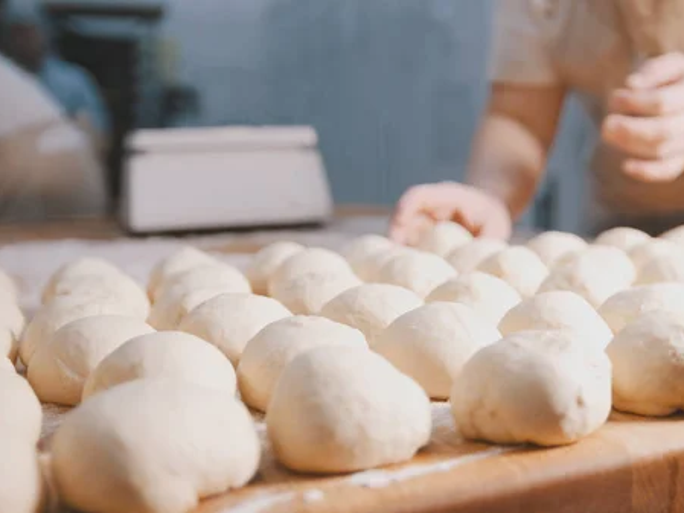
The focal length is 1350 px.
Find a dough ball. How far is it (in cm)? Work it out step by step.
Location: (346, 413)
Edge pixels: (267, 413), (430, 413)
Span in the image = 430 - 267 = 163 px
True span ≈ 7.9 cm
Depth = focal length · true span / span in the image = 1350 · 7.9 / 163 = 65.4 cm
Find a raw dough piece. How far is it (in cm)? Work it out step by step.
Location: (533, 390)
Edge pixels: (451, 402), (610, 379)
Span in the image = √((610 - 451)² + (402 - 379)²) = 161 px
True span ≈ 8.1 cm
Depth = focal length · true span / span in the image = 1350 · 8.1 / 161 = 67.9 cm
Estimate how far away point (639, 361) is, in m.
0.732
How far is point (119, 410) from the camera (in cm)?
62.7
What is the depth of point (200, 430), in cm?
63.0
